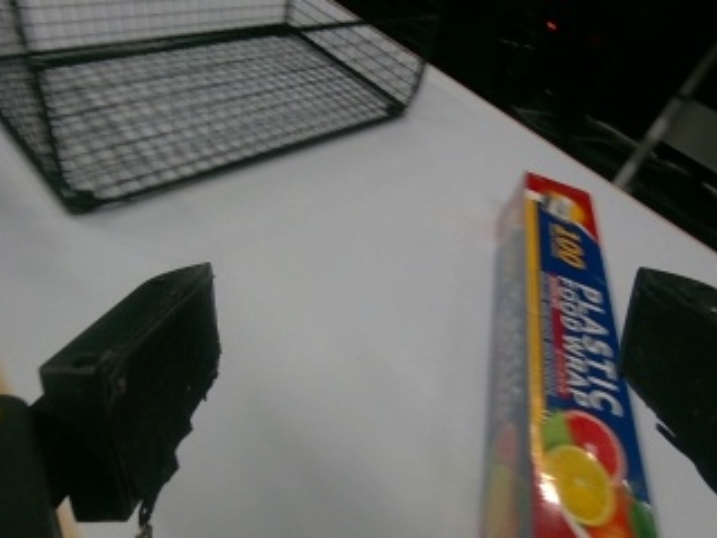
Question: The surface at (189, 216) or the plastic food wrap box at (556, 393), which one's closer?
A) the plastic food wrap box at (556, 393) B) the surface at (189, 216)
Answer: A

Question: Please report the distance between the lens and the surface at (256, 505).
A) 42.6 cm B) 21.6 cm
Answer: B

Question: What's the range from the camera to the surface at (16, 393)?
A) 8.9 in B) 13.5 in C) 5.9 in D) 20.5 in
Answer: A

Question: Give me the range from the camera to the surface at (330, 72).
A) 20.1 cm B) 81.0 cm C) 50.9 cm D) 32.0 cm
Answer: C

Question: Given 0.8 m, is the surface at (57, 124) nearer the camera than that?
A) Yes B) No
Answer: A

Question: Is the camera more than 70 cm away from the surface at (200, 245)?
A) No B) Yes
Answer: A

